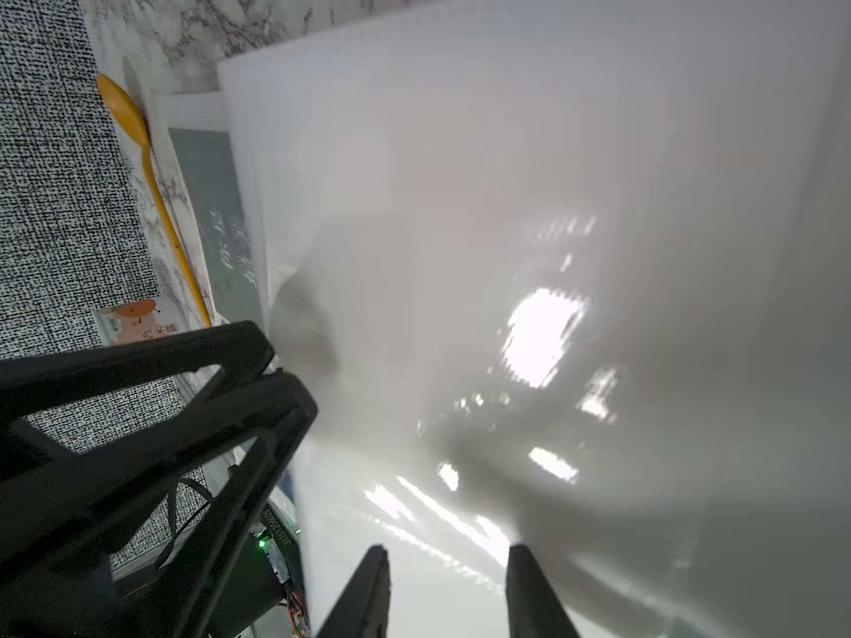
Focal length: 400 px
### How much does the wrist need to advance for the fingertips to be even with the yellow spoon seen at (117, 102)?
25.8 centimetres

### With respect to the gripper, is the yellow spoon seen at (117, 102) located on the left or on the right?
left

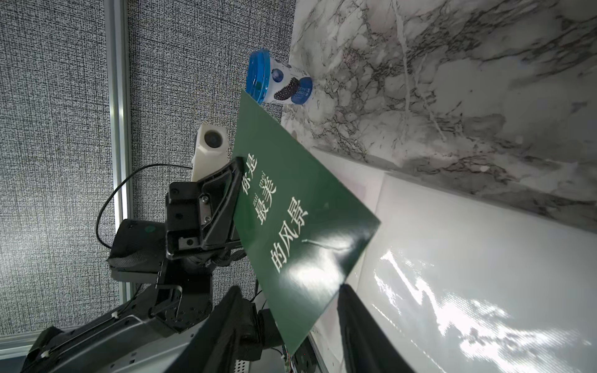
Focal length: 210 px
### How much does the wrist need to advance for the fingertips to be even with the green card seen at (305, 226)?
2.5 centimetres

